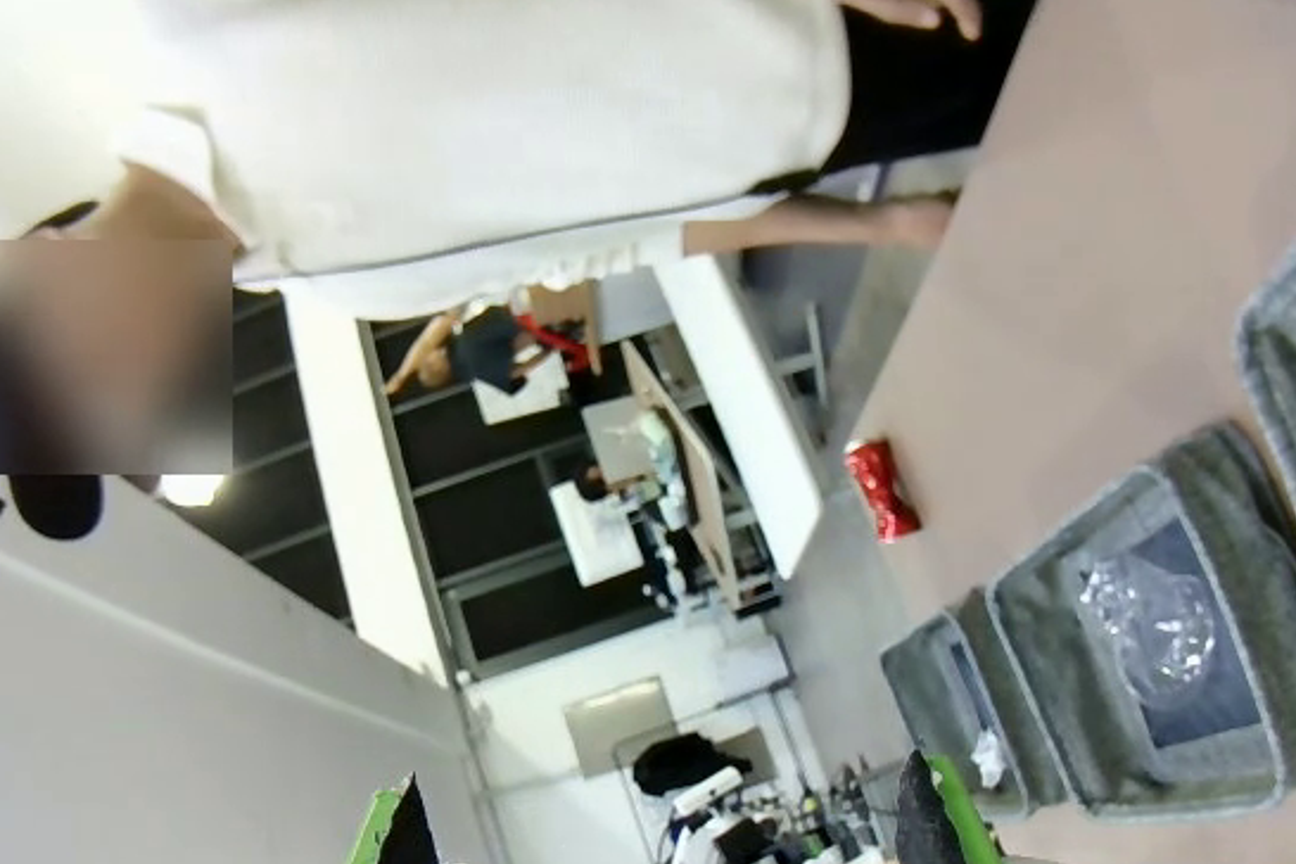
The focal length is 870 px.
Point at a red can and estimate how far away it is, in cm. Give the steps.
Pixel: (869, 459)
Edges: (861, 441), (900, 535)
Apparent size = √((900 − 861)² + (535 − 441)²) = 102 px
Physical size ≈ 12.0 cm
Distance from the camera = focal length × physical size / apparent size = 870 × 12.0 / 102 = 102.4 cm
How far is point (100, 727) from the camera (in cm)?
201.7
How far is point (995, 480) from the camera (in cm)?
78.1
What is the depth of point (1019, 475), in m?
0.732
